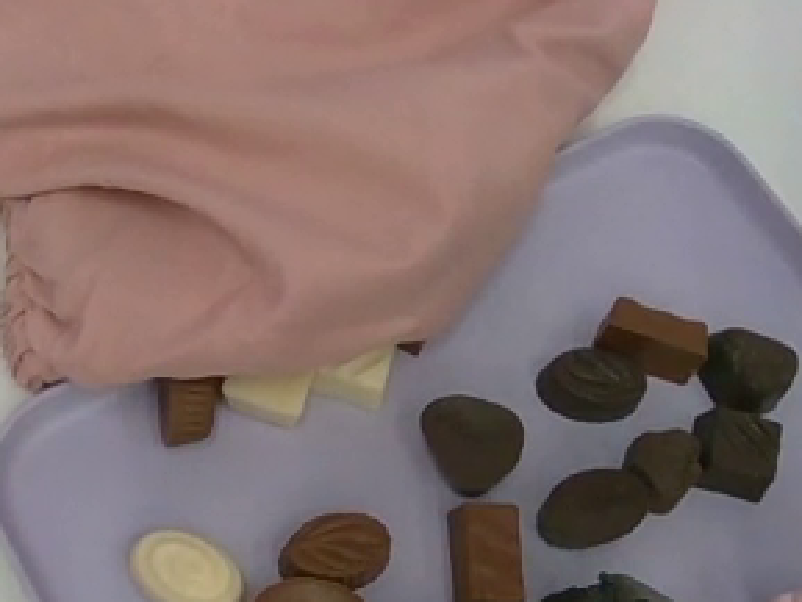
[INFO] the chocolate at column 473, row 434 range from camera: 38.5 cm
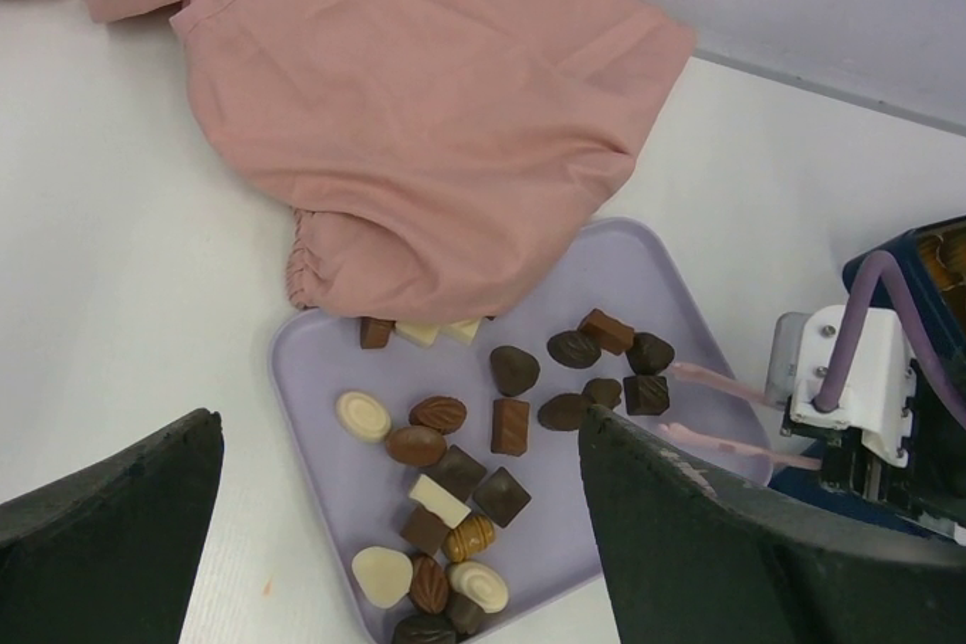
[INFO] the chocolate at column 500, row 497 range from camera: 37.1 cm
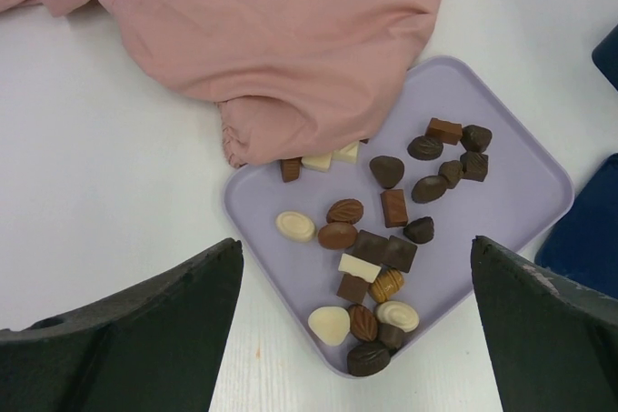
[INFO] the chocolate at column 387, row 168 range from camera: 37.6 cm
